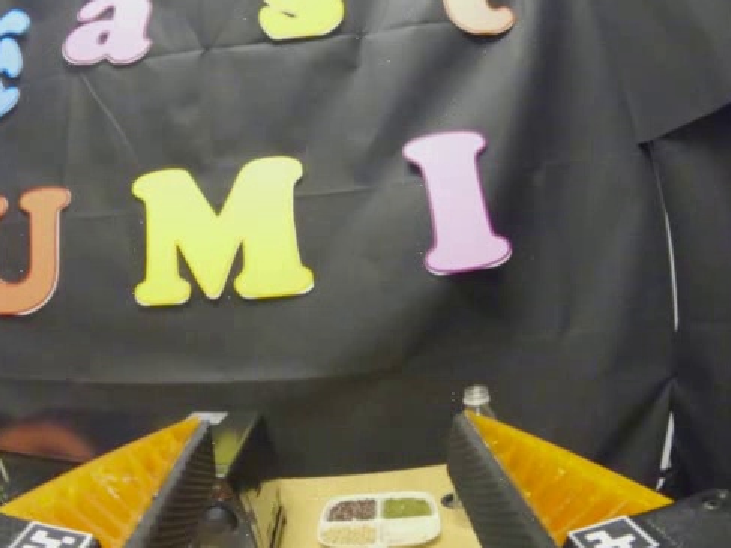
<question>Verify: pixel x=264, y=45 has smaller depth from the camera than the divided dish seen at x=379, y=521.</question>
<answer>No</answer>
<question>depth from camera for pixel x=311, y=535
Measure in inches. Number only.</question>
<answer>22.3</answer>
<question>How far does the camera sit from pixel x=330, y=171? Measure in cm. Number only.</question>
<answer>88.5</answer>
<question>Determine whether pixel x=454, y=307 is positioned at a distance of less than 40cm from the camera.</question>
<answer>No</answer>
